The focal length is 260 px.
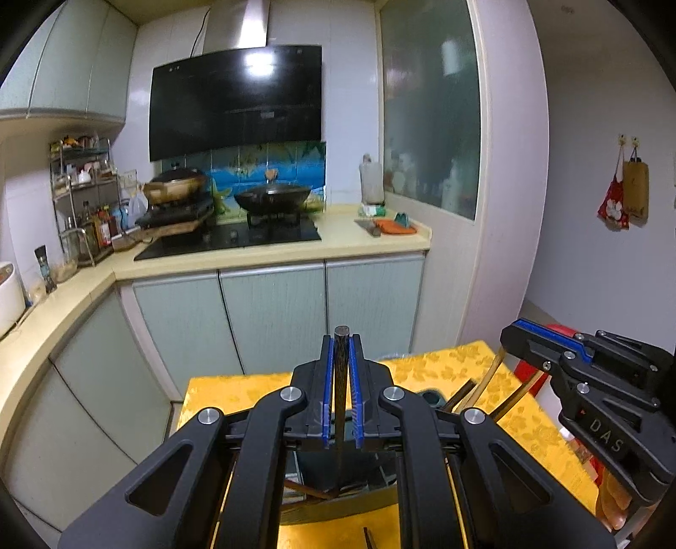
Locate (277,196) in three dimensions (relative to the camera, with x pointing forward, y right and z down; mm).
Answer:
(890, -215, -303)

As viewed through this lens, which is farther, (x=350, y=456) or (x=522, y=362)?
(x=522, y=362)

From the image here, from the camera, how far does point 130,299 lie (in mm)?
758

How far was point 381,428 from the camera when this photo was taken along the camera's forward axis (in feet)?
0.214

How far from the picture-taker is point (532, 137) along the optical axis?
21.25 inches

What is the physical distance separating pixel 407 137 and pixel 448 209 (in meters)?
0.429

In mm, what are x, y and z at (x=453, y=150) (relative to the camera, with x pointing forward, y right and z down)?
(698, 372, -414)

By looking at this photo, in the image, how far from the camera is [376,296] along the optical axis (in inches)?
38.53

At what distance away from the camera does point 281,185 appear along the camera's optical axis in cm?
95.1

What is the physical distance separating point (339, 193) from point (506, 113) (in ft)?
3.143

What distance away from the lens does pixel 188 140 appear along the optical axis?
3.048 ft

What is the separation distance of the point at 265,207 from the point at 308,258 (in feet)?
0.886

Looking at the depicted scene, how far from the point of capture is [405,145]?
1.019m

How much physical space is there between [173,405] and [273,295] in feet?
2.867

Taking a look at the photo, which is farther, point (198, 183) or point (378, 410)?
point (198, 183)

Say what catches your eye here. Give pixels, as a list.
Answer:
- dark chopstick (340, 380)

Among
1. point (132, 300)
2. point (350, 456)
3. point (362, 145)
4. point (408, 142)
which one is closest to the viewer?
point (350, 456)

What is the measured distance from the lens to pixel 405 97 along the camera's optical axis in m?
0.912
